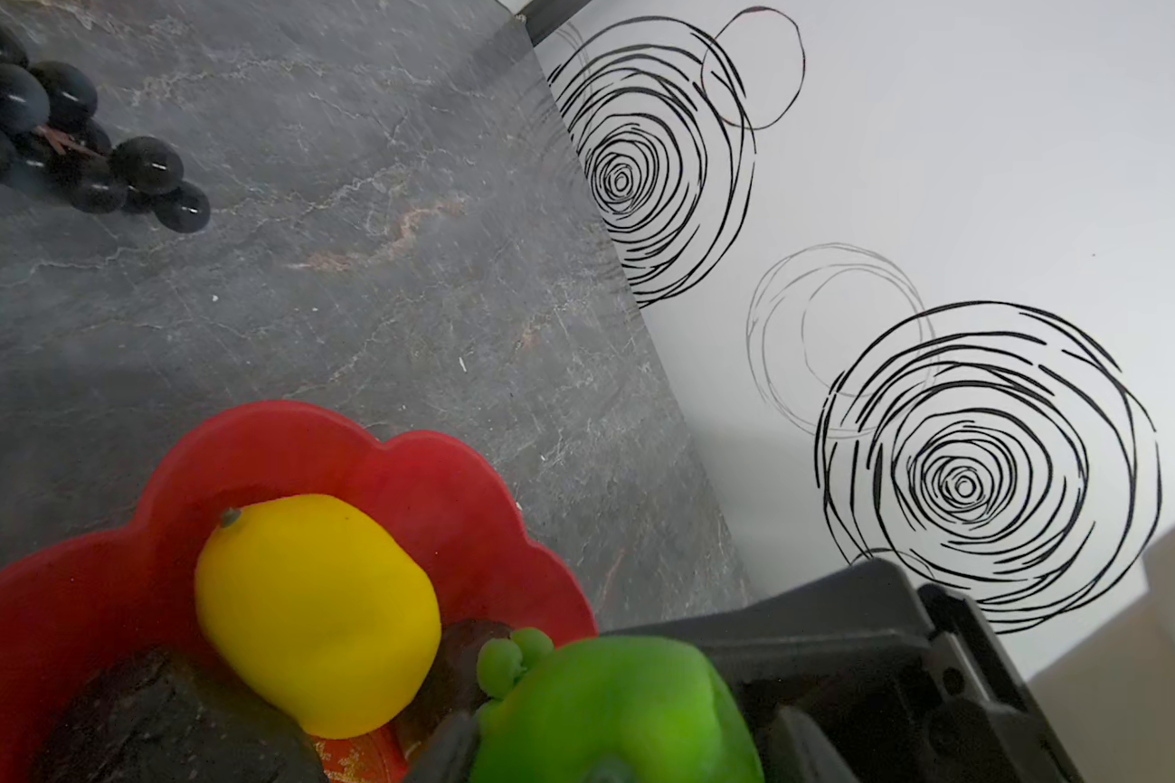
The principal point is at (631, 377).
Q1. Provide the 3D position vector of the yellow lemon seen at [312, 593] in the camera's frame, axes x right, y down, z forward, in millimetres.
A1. [-93, 56, 177]

